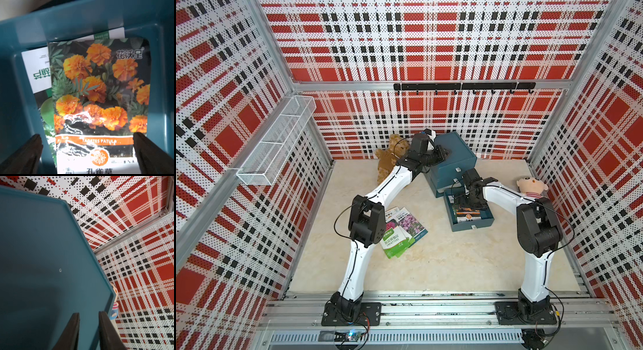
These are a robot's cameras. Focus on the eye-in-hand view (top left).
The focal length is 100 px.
the marigold packet at (100, 93) forward offset from the jaw tips along the gripper's axis: 3.4 cm.
left or right from the gripper to the marigold packet at (100, 93): Right.
left or right from the gripper to the white-and-green packet at (38, 70): Left.
approach-axis distance from the gripper tips to the white-and-green packet at (38, 70): 4.8 cm.
